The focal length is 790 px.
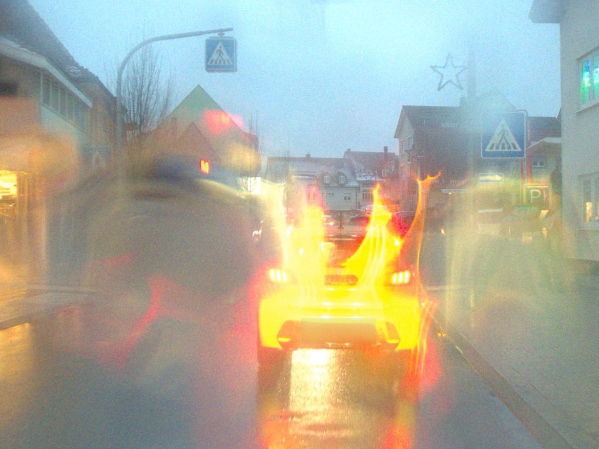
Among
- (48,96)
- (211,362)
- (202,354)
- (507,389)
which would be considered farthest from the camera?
(48,96)

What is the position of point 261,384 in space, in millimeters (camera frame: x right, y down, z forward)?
(-354, 1451, 7541)

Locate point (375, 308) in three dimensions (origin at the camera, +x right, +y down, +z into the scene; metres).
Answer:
(0.74, 0.78, 7.65)

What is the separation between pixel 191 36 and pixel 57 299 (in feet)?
23.9

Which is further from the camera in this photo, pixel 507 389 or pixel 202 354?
pixel 202 354

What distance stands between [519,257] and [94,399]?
1917cm

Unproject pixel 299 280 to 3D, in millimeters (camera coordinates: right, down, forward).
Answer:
(4, 528, 7753)

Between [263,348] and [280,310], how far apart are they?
0.39 m

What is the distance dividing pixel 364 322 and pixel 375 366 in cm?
41

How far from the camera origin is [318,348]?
7.60 meters

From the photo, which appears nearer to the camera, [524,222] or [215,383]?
[215,383]

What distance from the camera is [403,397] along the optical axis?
288 inches

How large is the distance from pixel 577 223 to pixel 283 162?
4521cm

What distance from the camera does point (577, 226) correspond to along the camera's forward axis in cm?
1928

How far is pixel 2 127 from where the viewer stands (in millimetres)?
25950

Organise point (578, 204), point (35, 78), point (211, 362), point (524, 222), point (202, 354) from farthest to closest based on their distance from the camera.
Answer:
point (35, 78) > point (524, 222) > point (578, 204) > point (202, 354) > point (211, 362)

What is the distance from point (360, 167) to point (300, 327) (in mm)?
1589

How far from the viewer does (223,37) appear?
1958cm

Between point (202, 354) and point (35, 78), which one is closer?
point (202, 354)

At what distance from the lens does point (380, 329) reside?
761 cm

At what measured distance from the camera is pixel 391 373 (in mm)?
7548

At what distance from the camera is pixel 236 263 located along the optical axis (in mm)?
37453

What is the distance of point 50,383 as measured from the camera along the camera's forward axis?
25.4 feet
